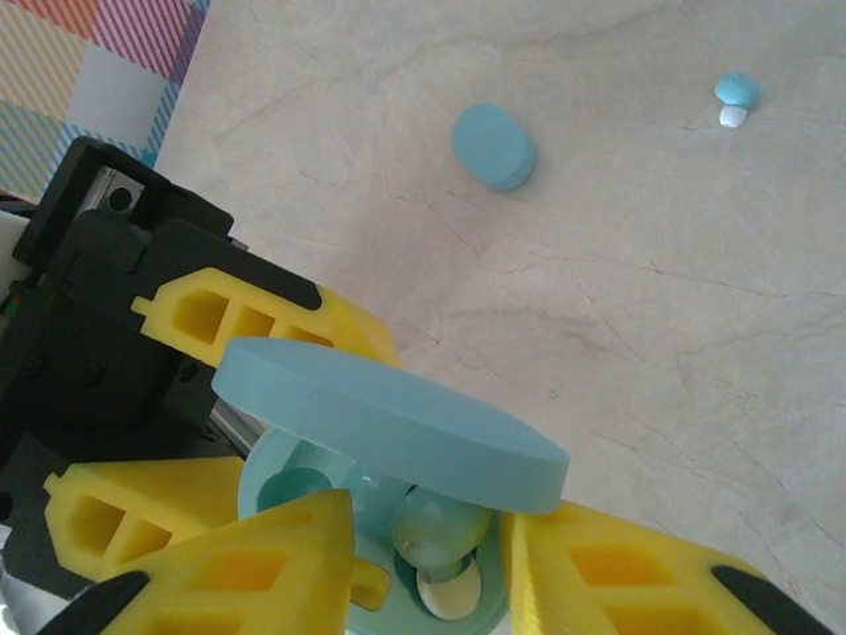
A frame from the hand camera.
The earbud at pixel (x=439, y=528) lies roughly 0.4 inches from the fingertips.
